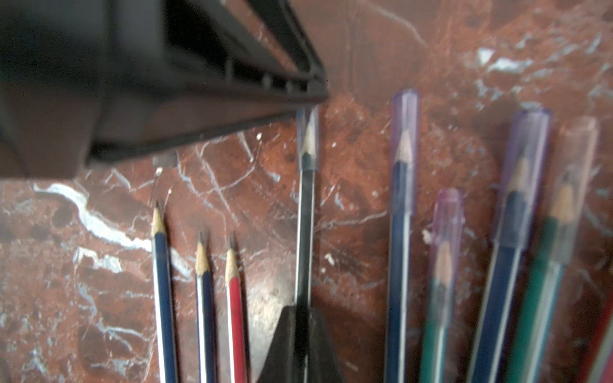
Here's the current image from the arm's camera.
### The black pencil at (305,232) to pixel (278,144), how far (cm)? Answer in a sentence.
Measured point to point, the black pencil at (305,232) and pixel (278,144) are 4.1 cm apart.

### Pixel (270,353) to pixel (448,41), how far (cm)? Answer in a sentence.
Measured point to point, pixel (270,353) and pixel (448,41) are 13.1 cm apart.

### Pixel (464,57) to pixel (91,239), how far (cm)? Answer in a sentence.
Measured point to point, pixel (464,57) and pixel (91,239) are 21.0 cm apart.

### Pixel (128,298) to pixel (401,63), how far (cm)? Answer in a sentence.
Measured point to point, pixel (128,298) and pixel (401,63) are 17.8 cm apart.

